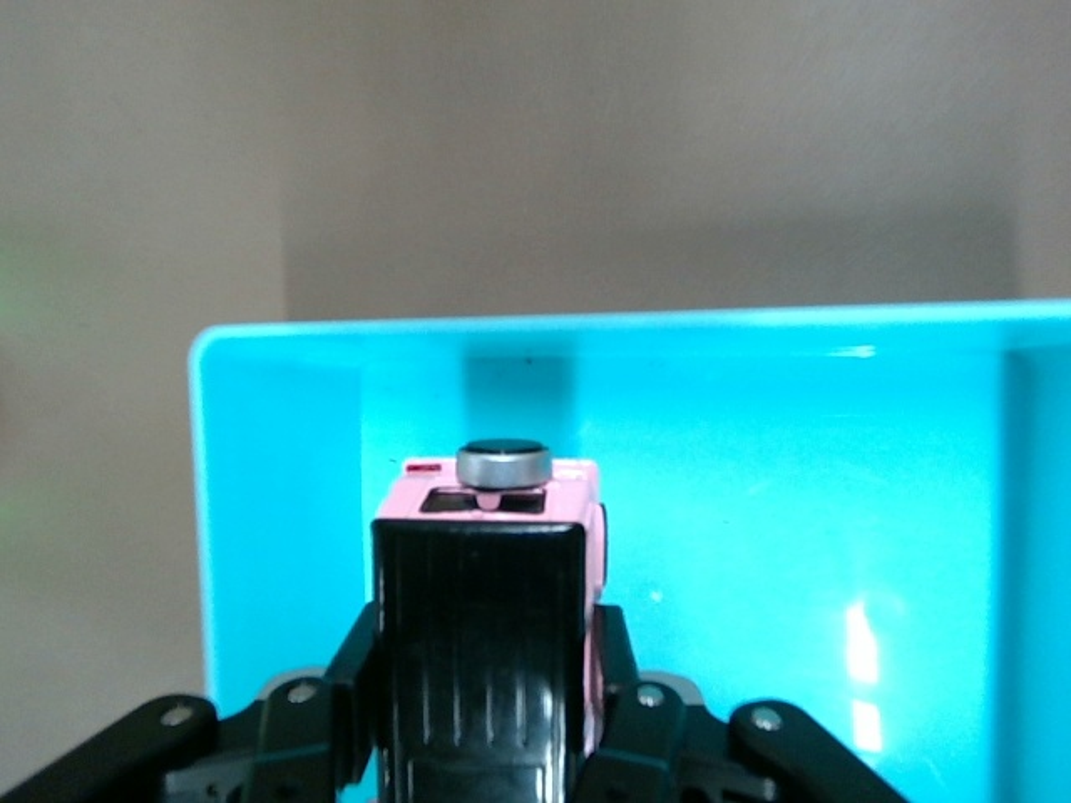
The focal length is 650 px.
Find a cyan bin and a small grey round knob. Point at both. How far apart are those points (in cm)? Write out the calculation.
Cyan bin: pixel (839, 480), depth ≈ 27.3 cm
Small grey round knob: pixel (499, 464), depth ≈ 14.8 cm
Difference in the image plane ≈ 13.7 cm
Depth difference = 27.3 - 14.8 = 12.5 cm
Total distance = sqrt(difference in the image plane^2 + depth difference^2) = sqrt(13.7^2 + 12.5^2) = 18.5 cm
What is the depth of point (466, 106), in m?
0.31
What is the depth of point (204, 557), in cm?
24.3
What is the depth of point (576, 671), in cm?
13.8
